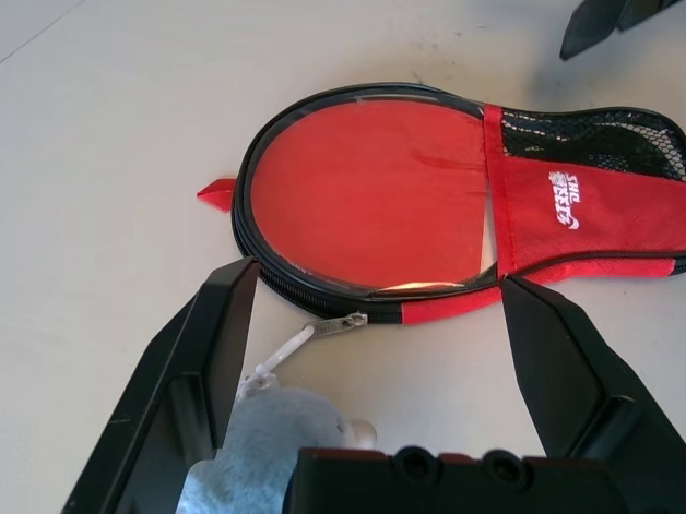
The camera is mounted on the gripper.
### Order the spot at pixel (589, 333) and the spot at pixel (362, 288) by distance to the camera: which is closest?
The spot at pixel (589, 333)

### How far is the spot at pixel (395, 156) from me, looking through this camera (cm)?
About 27.6 cm

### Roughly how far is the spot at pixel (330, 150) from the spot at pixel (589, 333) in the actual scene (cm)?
About 21.7 cm

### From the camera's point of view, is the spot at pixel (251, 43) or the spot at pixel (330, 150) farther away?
The spot at pixel (251, 43)

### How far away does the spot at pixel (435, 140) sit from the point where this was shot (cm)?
About 28.0 cm

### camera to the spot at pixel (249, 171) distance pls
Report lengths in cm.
About 26.5 cm

